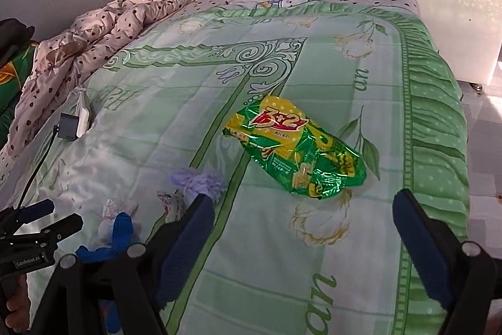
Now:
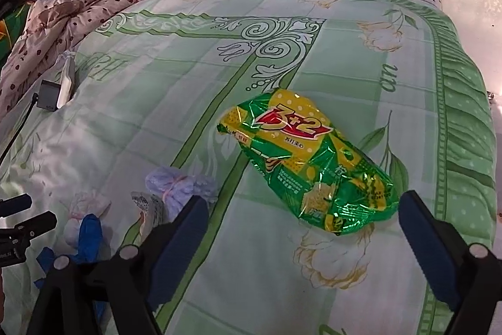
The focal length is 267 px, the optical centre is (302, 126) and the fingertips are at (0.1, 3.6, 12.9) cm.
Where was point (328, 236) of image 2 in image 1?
[315, 205]
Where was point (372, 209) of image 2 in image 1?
[343, 176]
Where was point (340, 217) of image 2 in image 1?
[320, 184]
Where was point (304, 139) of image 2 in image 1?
[289, 131]
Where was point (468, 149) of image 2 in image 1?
[433, 128]
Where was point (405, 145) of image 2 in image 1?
[375, 130]
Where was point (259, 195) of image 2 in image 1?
[260, 182]
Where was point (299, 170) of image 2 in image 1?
[288, 156]
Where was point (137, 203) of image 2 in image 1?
[162, 199]
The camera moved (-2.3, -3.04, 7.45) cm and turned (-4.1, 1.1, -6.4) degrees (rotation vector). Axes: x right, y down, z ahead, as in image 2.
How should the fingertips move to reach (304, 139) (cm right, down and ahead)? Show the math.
In image 1: (289, 131)
Lens distortion: small
Corrected for the turn = (289, 131) rotated by (4.1, -1.1, 6.4) degrees = (284, 110)
Parallax in y = 110 - 139 = -29 px
Pixels from centre = 110 - 126 = -16 px
Depth = (focal length · move down - pixels from centre · move ahead) / parallax = (267 · (-3.04) - (-16) · 7.45) / (-29) = (-811.68 - (-119.2)) / (-29) = -692.48 / (-29) = 23.9 cm
Right of the camera = (x - centre x) · depth / focal length = (304 - 302) · 23.9 / 267 = 0.2 cm
Down from the camera = (y - centre y) · depth / focal length = (139 - 126) · 23.9 / 267 = 1.2 cm
Offset = (right, down, depth) - fingertips = (0.2, 1.2, 23.9) - (0.1, 3.6, 12.9) = (0.1, -2.4, 11.0) cm
Would the fingertips close on that exact spot? no
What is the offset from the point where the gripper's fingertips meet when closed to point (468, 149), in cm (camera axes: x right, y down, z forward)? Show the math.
In image 1: (433, 128)
Lens distortion: too large to triangulate
Depth ≈ 28.4 cm
Right of the camera ≈ 20.6 cm
Down from the camera ≈ 2.9 cm
Offset = (right, down, depth) - fingertips = (20.6, 2.9, 28.4) - (0.1, 3.6, 12.9) = (20.5, -0.7, 15.5) cm
Would the fingertips close on that exact spot? no
